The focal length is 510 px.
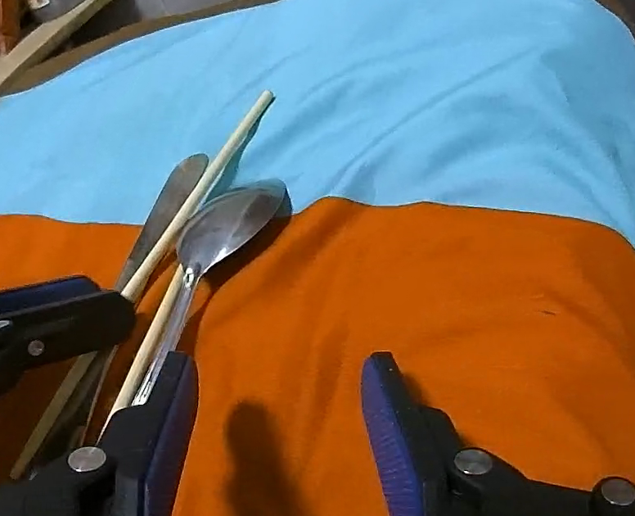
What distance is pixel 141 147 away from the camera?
0.241m

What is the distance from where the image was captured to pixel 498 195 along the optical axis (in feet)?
0.524

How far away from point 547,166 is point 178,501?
156 mm

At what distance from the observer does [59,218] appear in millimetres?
233

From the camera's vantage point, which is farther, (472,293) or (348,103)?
(348,103)

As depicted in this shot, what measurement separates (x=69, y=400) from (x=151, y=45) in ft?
0.743

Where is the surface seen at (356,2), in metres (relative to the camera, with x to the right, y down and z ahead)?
(0.022, -0.132, 0.237)

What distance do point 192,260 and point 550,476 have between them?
5.14 inches

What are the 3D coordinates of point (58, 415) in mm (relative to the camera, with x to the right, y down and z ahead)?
(-89, 57, 154)

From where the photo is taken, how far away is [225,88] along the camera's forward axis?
0.240m

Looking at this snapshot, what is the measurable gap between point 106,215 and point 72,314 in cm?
8.2

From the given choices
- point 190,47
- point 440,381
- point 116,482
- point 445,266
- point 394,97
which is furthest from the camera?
point 190,47

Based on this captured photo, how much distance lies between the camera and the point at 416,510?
74 mm

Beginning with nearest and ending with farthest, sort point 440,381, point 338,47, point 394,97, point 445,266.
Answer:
point 440,381 < point 445,266 < point 394,97 < point 338,47

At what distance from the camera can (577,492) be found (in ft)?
0.247

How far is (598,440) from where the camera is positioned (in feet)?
0.351

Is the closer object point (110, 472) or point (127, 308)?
point (110, 472)

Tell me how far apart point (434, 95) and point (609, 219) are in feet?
0.275

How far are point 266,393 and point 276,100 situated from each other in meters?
0.139

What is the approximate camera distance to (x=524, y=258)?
144mm

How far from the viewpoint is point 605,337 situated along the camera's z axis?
12.4 cm

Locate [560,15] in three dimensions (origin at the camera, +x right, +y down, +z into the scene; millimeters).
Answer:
(115, -109, 193)

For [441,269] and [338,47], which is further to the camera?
[338,47]
